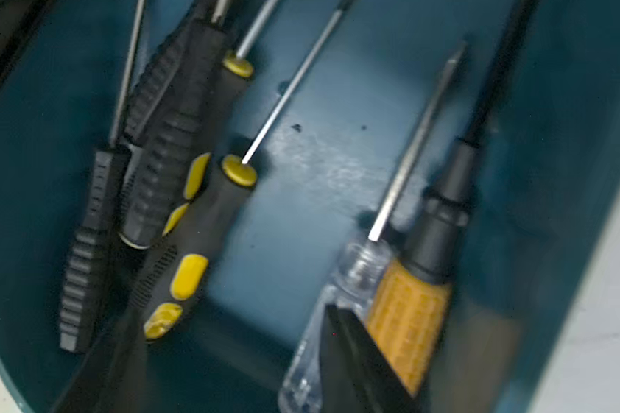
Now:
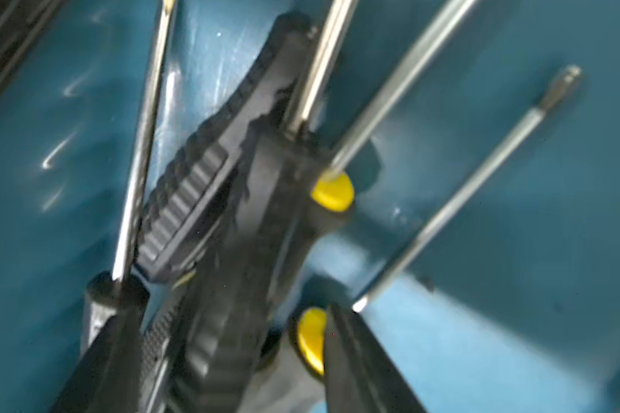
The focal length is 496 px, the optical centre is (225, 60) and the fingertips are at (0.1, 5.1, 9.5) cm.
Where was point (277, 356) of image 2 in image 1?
[210, 178]
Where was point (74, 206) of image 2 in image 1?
[88, 98]
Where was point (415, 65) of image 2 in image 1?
out of view
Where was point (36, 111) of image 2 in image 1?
[72, 24]
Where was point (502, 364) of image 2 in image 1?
[337, 170]
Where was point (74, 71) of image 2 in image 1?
[92, 5]
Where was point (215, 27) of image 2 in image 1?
out of view
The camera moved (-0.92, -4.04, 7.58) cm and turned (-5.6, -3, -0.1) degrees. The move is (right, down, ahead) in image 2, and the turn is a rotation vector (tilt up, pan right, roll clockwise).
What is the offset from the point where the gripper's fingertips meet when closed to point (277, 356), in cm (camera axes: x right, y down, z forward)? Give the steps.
In image 1: (210, 178)
Lens distortion: small
With the camera's turn undone = (210, 178) rotated by (5.6, 3, 0.1) degrees = (236, 128)
Disparity in y = 128 - 356 = -228 px
Pixels from centre = 128 - 60 = 68 px
Depth = (focal length · move down - pixels from centre · move ahead) / disparity = (496 · (-4.04) - 68 · 7.58) / (-228) = (-2003.84 - 515.44) / (-228) = -2519.28 / (-228) = 11.0 cm
Right of the camera ≈ 1.2 cm
Down from the camera ≈ 6.1 cm
From the fingertips = (right, down, depth) - fingertips = (1.2, 6.1, 11.0) - (0.1, 5.1, 9.5) = (1.1, 1.0, 1.5) cm
Between the fingers? maybe
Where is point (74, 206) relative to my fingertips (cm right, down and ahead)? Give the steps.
In image 1: (88, 98)
Lens distortion: small
With the camera's turn undone = (88, 98) rotated by (5.6, 3, 0.1) degrees = (116, 49)
Disparity in y = 49 - 206 = -157 px
Pixels from centre = 49 - 60 = -11 px
Depth = (focal length · move down - pixels from centre · move ahead) / disparity = (496 · (-4.04) - (-11) · 7.58) / (-157) = (-2003.84 - (-83.38)) / (-157) = -1920.46 / (-157) = 12.2 cm
Right of the camera ≈ -3.7 cm
Down from the camera ≈ 3.4 cm
From the fingertips = (right, down, depth) - fingertips = (-3.7, 3.4, 12.2) - (0.1, 5.1, 9.5) = (-3.8, -1.7, 2.7) cm
Between the fingers? no
